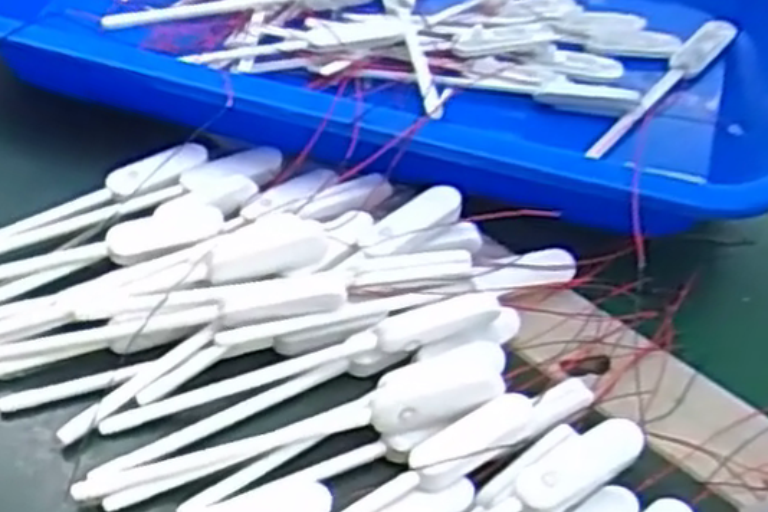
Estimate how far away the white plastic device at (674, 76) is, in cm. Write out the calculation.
Edges: (586, 157), (731, 23)
True size ≈ 9.0 cm
Size in the image = √((731 − 586)² + (157 − 23)²) = 197 px
Focal length ≈ 1000 px
Depth = focal length × true size ÷ size in the image = 1000 × 9.0 ÷ 197 = 45.7 cm
